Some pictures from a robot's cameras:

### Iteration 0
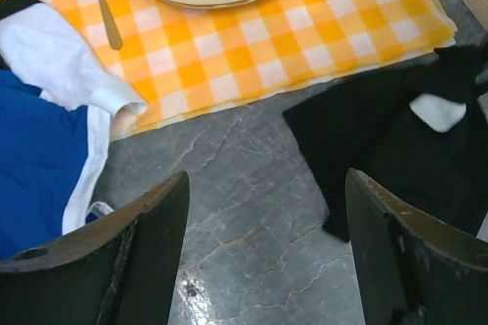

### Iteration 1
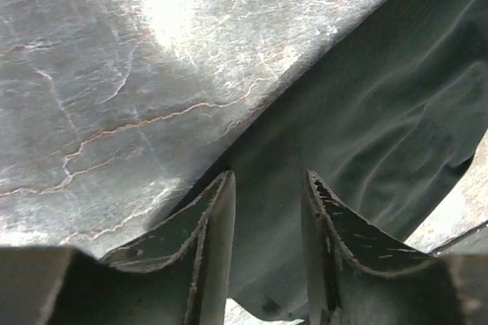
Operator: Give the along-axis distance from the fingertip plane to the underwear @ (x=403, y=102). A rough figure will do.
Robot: Roughly 4 centimeters.
